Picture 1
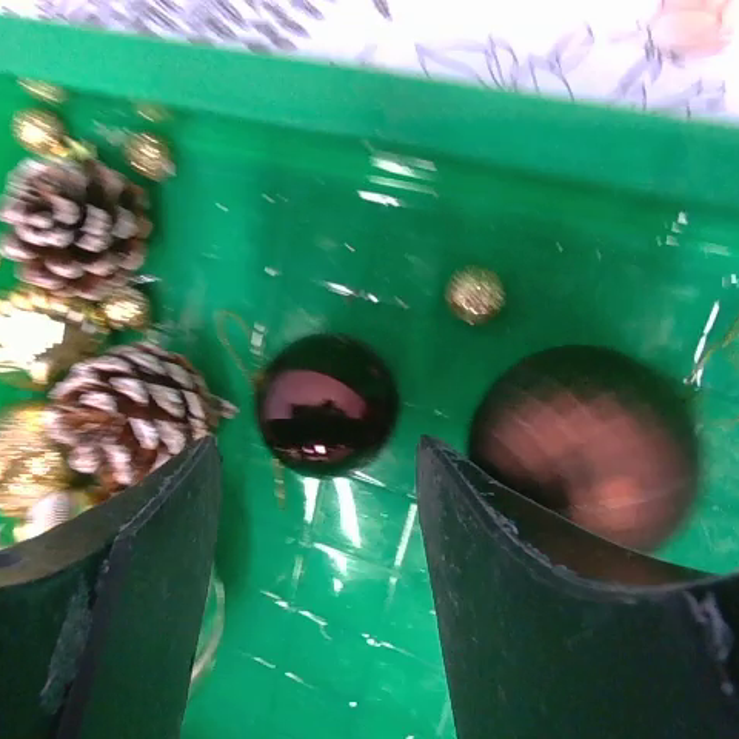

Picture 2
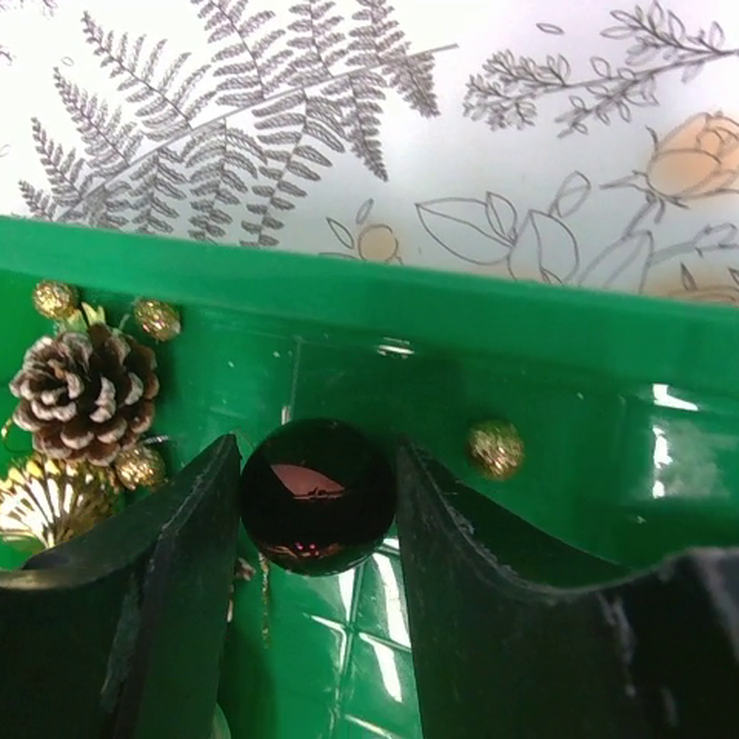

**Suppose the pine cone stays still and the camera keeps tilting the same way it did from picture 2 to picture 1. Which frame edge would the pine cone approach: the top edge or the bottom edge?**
The top edge.

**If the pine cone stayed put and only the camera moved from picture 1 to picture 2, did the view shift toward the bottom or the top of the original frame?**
The top.

